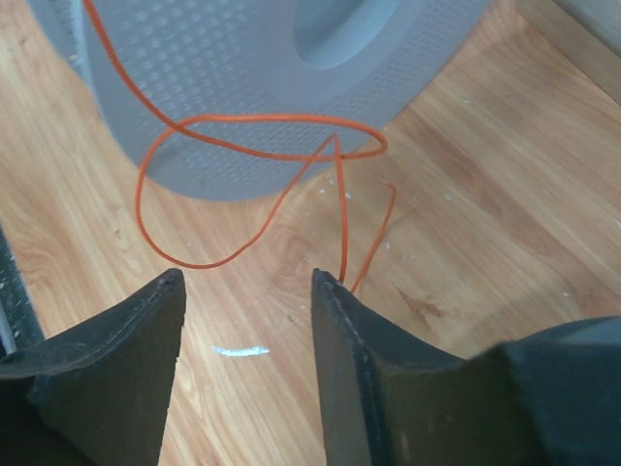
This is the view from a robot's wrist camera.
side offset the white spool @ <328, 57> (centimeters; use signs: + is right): 3.4
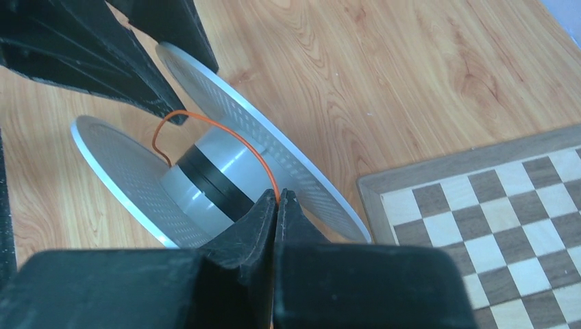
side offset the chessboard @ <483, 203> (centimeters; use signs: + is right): 20.1
